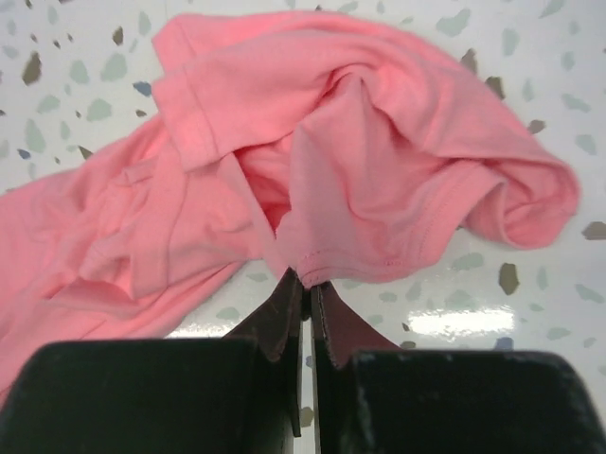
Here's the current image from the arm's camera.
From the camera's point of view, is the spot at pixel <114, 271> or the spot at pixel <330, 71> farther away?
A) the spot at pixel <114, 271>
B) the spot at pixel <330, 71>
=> A)
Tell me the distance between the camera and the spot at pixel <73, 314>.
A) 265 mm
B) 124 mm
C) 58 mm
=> A)
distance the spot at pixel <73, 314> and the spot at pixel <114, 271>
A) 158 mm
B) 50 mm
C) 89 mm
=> B)
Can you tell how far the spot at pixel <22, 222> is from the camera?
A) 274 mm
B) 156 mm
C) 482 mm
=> A)
